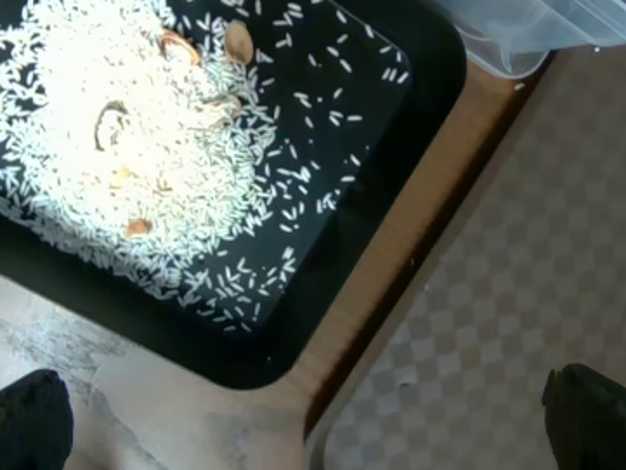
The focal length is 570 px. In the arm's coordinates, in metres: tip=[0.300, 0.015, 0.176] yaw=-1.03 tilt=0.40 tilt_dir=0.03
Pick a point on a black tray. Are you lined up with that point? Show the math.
Black tray: pixel (243, 359)
Going straight down, the gripper lands at: (225, 229)
Offset right in the picture ≈ 0.007 m
Offset up in the picture ≈ -0.060 m
Picture right, in the arm's axes = (cos(yaw), sin(yaw)) = (cos(-1.03), sin(-1.03)) = (0.515, -0.857)
Picture up, in the arm's axes = (-sin(yaw), cos(yaw)) = (0.857, 0.515)
Move = offset right × picture right + offset up × picture up = 0.007 × (0.515, -0.857) + (-0.060) × (0.857, 0.515) = (-0.048, -0.037) m
New position = tip + move = (0.300, 0.015) + (-0.048, -0.037) = (0.252, -0.022) m
Length of the move = √((-0.048)² + (-0.037)²) = 0.061 m
Lined up (within 0.02 m)? 0.061 ≥ 0.02, so no
